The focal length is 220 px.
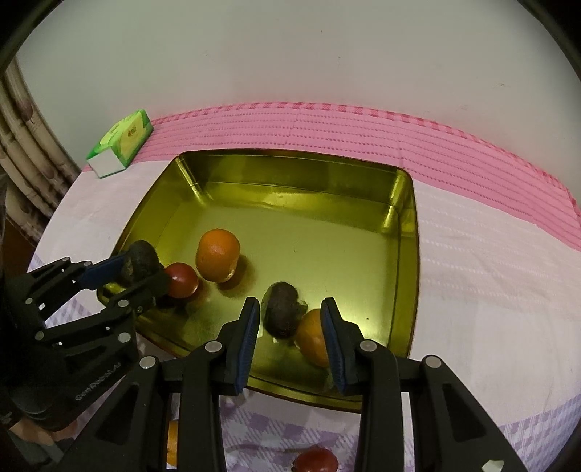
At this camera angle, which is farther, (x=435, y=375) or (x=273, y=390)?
(x=273, y=390)

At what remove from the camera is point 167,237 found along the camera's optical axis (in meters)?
0.216

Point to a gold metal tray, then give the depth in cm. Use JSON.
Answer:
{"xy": [408, 232], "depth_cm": 14.6}

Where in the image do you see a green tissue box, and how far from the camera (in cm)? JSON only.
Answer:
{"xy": [120, 143], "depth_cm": 28.4}

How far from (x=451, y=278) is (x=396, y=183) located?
0.316 feet

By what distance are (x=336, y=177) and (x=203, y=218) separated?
14.1 cm

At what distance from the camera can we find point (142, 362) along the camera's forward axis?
6.1 cm

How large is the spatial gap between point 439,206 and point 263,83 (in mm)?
328

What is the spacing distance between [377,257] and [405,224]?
0.120 feet

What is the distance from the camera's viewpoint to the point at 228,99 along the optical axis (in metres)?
0.343

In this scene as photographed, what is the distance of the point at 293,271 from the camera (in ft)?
0.593

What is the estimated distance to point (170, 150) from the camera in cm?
30.9

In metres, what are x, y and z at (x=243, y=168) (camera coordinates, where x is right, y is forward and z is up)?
(-0.046, 0.215, 0.080)

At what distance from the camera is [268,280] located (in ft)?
0.590

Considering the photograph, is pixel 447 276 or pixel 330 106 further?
pixel 330 106

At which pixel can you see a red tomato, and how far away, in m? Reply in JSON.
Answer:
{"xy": [181, 285], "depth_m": 0.162}

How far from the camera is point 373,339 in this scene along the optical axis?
0.478ft

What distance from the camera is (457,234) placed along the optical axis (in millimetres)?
176

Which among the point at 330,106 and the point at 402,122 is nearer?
the point at 402,122

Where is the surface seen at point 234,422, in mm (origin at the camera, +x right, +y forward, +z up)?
(-41, 125, -131)
